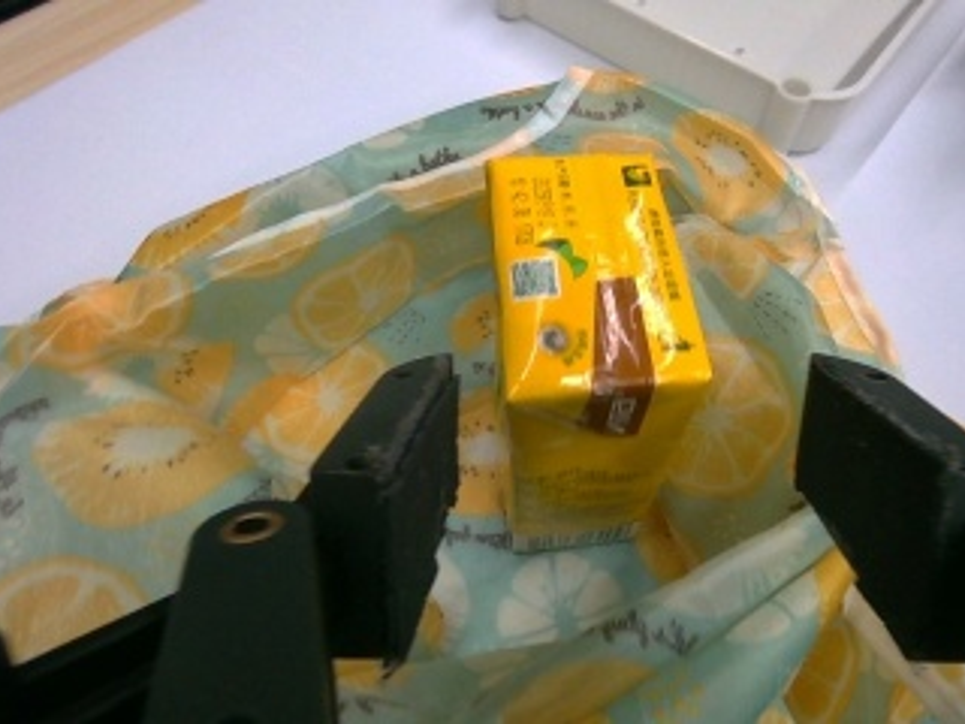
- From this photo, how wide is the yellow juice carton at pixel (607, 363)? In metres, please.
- 0.039 m wide.
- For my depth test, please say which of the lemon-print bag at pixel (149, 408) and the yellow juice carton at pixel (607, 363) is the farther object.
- It's the lemon-print bag.
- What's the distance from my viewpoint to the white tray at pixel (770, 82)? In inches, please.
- I'd say 11.0 in.
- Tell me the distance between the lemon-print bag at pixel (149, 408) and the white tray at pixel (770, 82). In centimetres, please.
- Estimated: 26.1 cm.
